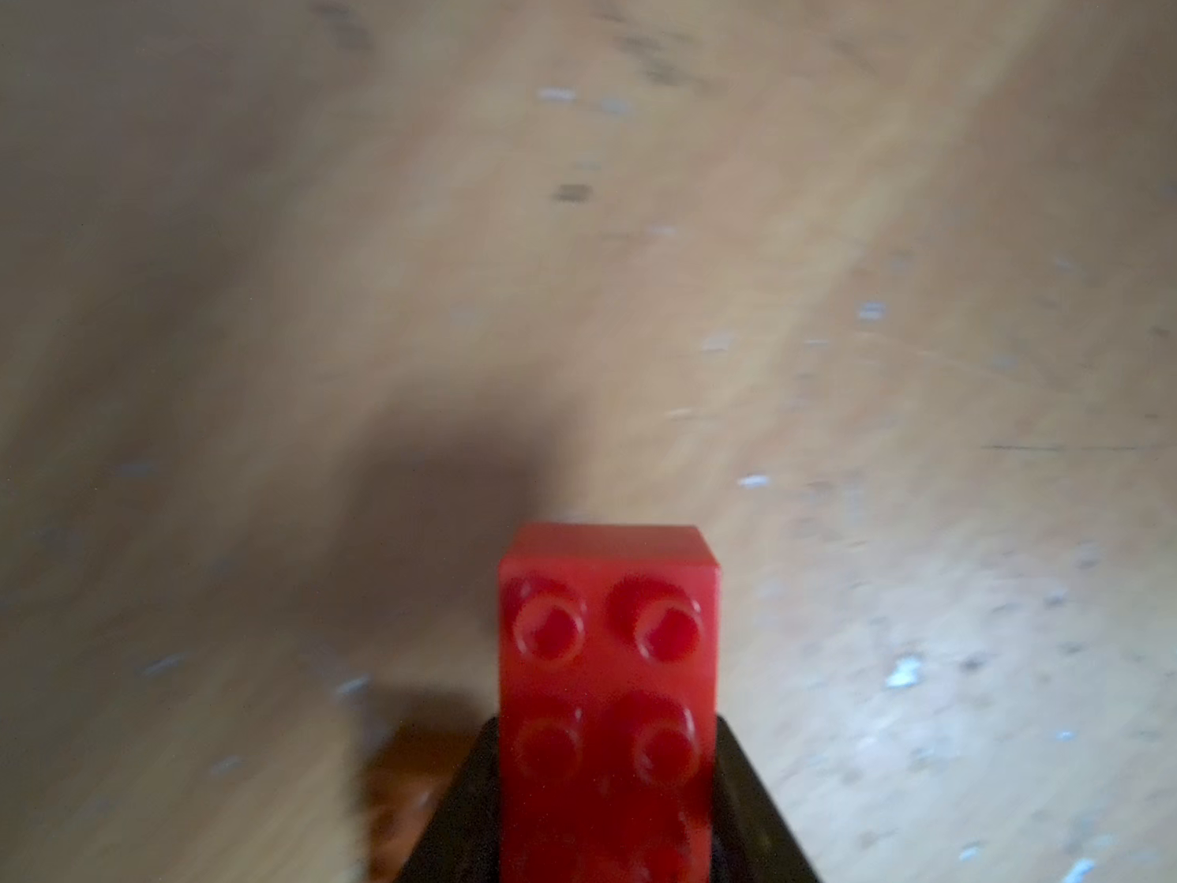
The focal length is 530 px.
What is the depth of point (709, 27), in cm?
12.4
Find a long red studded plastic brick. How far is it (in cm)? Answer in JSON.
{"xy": [605, 592], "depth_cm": 7.6}
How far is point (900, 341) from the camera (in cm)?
12.5
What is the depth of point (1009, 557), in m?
0.126
